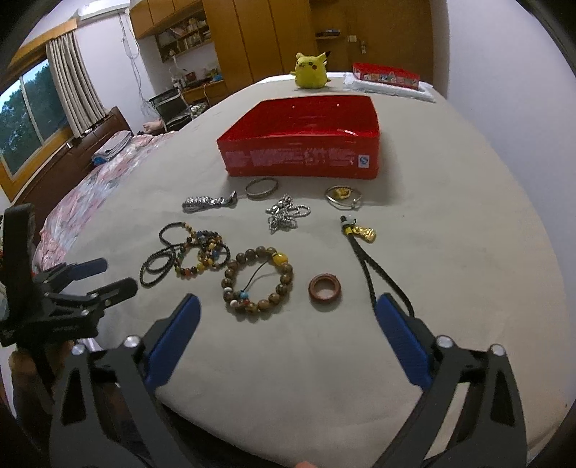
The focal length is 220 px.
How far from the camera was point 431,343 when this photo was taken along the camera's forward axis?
0.214ft

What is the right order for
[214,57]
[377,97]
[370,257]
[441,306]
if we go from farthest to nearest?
[214,57], [377,97], [370,257], [441,306]

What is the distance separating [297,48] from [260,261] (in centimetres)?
233.3

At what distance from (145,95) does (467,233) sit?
139.90 inches

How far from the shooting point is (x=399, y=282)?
0.615 ft

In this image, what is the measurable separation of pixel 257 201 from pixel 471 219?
298mm

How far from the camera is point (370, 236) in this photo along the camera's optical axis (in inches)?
8.92

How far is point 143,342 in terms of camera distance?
64 millimetres

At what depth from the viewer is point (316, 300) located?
0.622ft

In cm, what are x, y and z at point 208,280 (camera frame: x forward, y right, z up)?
(22.5, -8.7, -4.8)

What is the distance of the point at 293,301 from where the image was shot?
196mm

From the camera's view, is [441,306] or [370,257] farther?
[370,257]

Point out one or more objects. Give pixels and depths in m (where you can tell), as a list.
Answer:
- red box (306,144): 0.280 m
- brown ring (325,287)
- gold-charm ring (344,196)
- braided black cord (377,270)
- bed (467,287): 0.165 m
- yellow plush toy (312,70): 0.648 m

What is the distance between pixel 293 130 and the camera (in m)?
0.450

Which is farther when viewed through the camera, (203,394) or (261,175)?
(261,175)

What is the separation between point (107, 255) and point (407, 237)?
17.90 inches

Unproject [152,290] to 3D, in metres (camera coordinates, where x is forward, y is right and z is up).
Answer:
(0.226, -0.166, -0.066)

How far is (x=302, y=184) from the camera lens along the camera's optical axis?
0.310 meters
